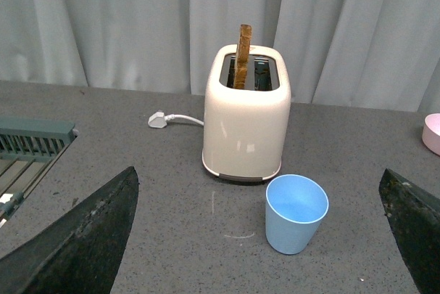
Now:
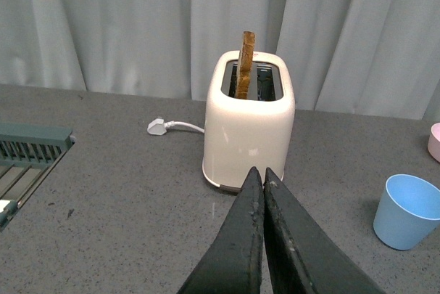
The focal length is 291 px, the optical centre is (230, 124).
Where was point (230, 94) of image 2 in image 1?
[228, 86]
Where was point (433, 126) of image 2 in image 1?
[426, 117]
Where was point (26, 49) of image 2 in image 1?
[28, 46]
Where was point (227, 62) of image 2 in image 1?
[226, 55]
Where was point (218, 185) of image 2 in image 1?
[217, 174]
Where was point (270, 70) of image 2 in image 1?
[267, 63]
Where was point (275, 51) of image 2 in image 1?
[272, 46]
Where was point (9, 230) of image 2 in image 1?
[16, 218]
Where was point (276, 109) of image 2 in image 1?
[273, 99]
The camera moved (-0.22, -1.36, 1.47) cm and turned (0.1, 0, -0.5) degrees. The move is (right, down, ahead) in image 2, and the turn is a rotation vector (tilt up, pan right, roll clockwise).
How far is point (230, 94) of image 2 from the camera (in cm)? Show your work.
Same point in image 1: (228, 86)
Lens distortion: small
With the camera's turn undone = (228, 86) rotated by (-0.1, 0, 0.5) degrees = (228, 87)
Disparity in y = 87 - 94 = -7 px, too small to triangulate
Depth ≈ 42.7 cm
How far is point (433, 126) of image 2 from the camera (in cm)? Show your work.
Same point in image 1: (426, 117)
Lens distortion: small
With the camera's turn undone = (426, 117) rotated by (-0.1, 0, 0.5) degrees = (426, 119)
Disparity in x = 426 - 433 = -7 px, too small to triangulate
Depth ≈ 59.9 cm
